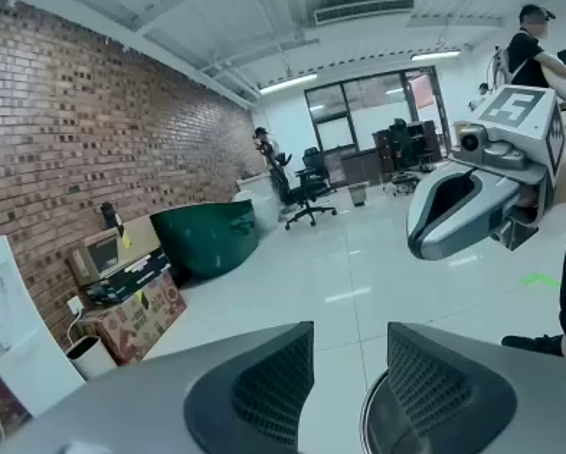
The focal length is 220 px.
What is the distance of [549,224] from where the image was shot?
0.70 meters

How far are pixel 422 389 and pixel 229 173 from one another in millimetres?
3776

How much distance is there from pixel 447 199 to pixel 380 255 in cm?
126.2

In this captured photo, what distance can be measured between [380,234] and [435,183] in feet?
5.38

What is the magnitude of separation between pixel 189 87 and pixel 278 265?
2927 mm

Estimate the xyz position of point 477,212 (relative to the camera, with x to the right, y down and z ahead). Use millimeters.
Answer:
(144, -10, 121)

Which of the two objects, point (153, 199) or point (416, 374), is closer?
point (416, 374)

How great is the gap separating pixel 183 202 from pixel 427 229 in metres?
2.67

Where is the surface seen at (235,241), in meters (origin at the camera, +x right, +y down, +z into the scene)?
(-0.455, 0.137, 2.139)

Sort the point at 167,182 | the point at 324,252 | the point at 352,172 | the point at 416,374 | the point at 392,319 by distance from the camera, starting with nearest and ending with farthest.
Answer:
the point at 416,374 < the point at 392,319 < the point at 324,252 < the point at 167,182 < the point at 352,172

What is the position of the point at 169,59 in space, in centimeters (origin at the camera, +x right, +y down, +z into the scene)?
(-162.8, -211.6, 243.0)

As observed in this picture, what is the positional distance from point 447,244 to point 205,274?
213.4 cm

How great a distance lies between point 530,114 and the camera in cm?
9.2

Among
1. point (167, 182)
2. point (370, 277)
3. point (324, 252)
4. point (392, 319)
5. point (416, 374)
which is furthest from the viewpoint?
point (167, 182)

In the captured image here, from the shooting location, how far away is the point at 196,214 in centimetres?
176.7

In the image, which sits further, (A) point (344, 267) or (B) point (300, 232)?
(B) point (300, 232)

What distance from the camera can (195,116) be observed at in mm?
2969

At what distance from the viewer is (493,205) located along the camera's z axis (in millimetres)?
115

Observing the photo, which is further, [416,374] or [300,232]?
[300,232]

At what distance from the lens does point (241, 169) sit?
4017 mm

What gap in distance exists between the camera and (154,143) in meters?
2.21

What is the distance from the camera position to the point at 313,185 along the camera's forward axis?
2.76 metres

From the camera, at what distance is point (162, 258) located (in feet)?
5.07
